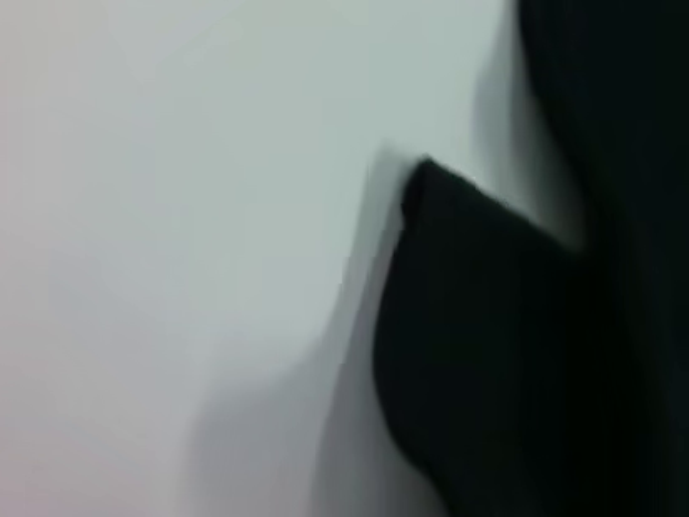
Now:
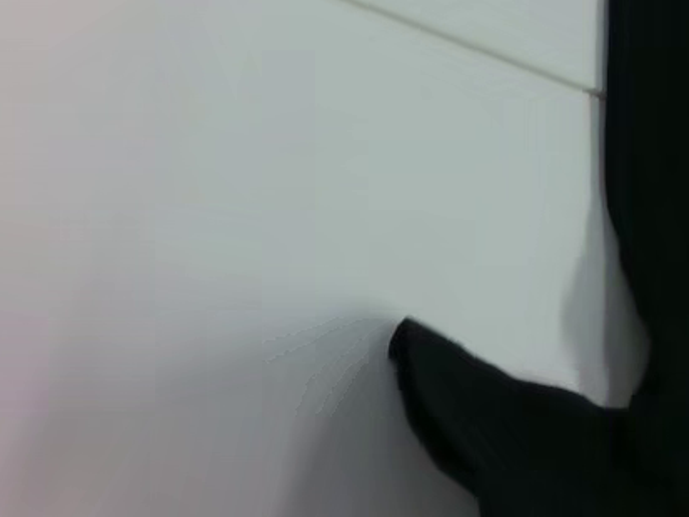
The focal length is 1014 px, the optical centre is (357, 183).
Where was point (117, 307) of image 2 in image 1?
out of view
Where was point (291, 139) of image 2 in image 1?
out of view
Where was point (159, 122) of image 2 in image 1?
out of view
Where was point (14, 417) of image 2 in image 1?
out of view
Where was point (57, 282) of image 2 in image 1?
out of view
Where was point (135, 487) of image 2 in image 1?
out of view
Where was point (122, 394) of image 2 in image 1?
out of view
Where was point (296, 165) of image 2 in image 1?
out of view
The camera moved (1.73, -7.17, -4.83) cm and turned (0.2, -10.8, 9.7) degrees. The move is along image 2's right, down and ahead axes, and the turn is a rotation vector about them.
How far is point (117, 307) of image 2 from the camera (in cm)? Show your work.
In image 1: out of view, so can't triangulate
Depth by eye ~ 28.4 cm
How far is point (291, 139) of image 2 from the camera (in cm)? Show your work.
In image 1: out of view, so can't triangulate
Depth by eye ~ 33.3 cm
